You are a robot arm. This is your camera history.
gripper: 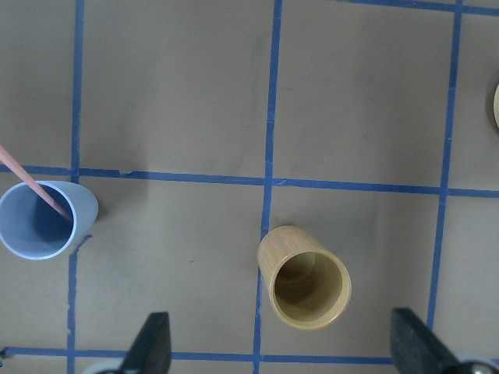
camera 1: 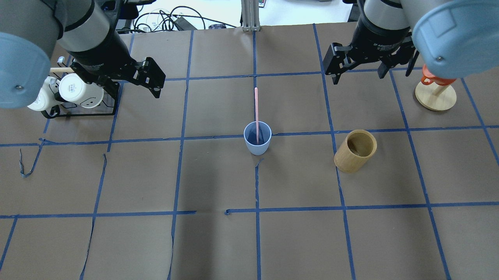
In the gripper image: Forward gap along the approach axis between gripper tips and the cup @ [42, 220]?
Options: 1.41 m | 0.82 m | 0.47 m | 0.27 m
0.27 m
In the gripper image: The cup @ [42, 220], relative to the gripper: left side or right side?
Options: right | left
left
